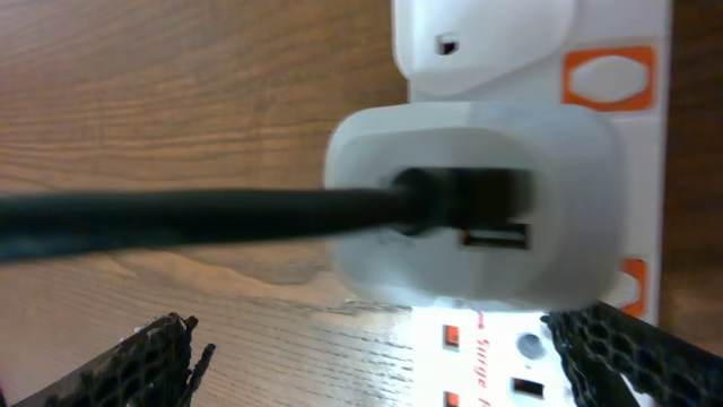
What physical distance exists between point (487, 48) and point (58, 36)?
30.2cm

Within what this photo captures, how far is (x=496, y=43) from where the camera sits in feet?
0.32

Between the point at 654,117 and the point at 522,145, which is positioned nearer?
the point at 522,145

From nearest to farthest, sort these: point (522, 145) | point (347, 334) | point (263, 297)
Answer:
point (522, 145) < point (347, 334) < point (263, 297)

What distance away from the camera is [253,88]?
0.18 meters

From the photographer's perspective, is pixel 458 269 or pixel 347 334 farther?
pixel 347 334

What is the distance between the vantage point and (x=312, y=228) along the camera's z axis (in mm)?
33

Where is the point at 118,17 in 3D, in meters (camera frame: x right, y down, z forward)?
(-0.147, -0.113, 0.222)

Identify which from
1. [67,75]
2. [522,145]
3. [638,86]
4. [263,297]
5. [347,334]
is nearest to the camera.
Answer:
[522,145]

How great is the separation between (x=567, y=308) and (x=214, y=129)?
177mm

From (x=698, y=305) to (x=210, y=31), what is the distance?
22.6cm

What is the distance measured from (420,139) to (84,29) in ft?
0.89

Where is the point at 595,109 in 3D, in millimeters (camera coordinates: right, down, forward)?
(60, -23, 92)

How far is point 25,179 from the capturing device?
30.0 cm

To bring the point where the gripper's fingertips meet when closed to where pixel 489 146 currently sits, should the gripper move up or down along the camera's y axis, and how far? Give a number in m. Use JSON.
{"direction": "up", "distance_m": 0.046}

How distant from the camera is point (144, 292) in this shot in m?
0.23

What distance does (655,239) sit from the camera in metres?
0.09

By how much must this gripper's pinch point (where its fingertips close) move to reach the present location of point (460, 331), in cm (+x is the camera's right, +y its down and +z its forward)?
(3.2, 0.5, 1.8)

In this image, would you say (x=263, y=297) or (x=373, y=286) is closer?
(x=373, y=286)

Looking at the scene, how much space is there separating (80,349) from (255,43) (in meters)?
0.28

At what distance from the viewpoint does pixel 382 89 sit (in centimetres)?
14.5

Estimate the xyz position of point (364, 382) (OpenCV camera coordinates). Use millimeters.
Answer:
(3, 80, 162)

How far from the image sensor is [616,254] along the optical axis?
2.73 inches

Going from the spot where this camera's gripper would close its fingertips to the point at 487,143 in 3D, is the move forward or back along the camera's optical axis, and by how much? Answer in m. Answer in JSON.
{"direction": "back", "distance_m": 0.022}

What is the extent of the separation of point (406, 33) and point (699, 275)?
110 millimetres

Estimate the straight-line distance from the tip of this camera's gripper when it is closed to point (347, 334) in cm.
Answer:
7.3

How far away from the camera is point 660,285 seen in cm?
10.9
